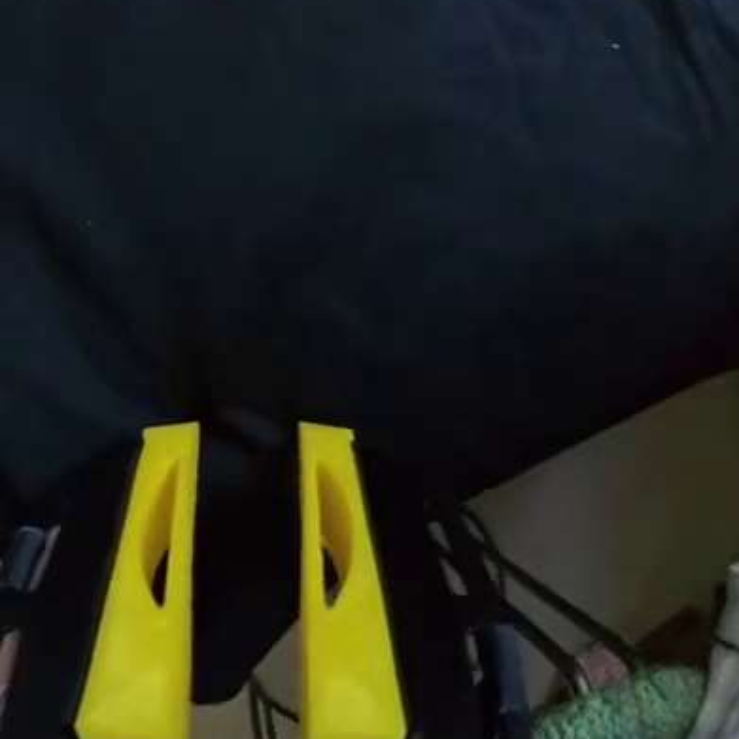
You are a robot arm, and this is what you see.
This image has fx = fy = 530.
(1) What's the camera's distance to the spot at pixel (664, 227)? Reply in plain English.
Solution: Measured from the camera, the spot at pixel (664, 227) is 10.3 inches away.
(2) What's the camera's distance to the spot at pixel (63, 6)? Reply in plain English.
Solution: Measured from the camera, the spot at pixel (63, 6) is 7.8 inches away.
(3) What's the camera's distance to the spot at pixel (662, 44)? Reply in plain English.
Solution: Measured from the camera, the spot at pixel (662, 44) is 10.1 inches away.
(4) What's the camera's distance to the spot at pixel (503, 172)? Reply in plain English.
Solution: Measured from the camera, the spot at pixel (503, 172) is 9.4 inches away.
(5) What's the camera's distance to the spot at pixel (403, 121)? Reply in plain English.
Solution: Measured from the camera, the spot at pixel (403, 121) is 9.0 inches away.
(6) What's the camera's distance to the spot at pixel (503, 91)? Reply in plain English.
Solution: Measured from the camera, the spot at pixel (503, 91) is 9.4 inches away.
